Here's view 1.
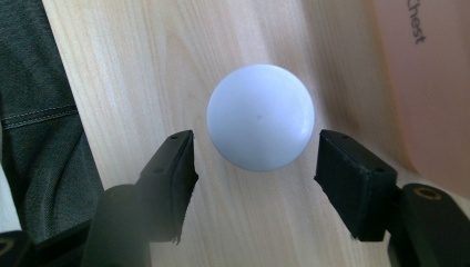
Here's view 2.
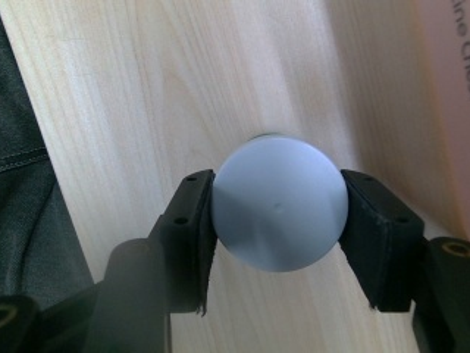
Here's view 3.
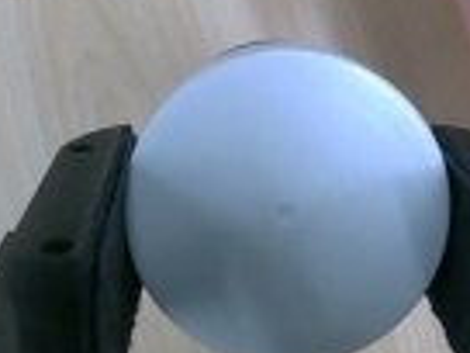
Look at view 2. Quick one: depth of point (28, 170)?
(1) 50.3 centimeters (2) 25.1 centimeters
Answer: (2)
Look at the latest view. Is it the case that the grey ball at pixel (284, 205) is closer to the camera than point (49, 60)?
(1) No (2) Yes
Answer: (2)
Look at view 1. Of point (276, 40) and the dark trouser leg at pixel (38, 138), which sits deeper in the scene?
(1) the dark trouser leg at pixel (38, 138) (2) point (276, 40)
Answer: (1)
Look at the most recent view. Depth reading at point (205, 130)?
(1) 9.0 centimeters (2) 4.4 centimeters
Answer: (1)
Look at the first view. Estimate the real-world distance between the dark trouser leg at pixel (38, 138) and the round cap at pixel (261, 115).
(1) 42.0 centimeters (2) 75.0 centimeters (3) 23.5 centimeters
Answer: (3)
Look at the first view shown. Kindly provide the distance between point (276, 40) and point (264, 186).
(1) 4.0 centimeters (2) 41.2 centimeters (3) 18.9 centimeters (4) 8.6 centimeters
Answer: (4)
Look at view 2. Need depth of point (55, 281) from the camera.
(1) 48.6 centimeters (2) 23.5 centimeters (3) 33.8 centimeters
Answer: (2)
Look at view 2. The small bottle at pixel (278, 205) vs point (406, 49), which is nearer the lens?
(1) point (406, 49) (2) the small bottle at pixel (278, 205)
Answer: (2)
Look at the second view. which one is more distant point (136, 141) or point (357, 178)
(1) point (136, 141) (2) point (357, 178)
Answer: (1)
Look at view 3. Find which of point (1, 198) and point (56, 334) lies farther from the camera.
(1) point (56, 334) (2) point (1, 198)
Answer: (2)
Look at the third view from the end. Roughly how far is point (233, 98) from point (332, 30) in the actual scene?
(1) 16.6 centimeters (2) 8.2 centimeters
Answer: (2)
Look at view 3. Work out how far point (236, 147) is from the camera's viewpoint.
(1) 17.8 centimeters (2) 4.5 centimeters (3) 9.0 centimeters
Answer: (3)
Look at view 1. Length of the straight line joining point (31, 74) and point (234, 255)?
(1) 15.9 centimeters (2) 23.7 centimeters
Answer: (2)
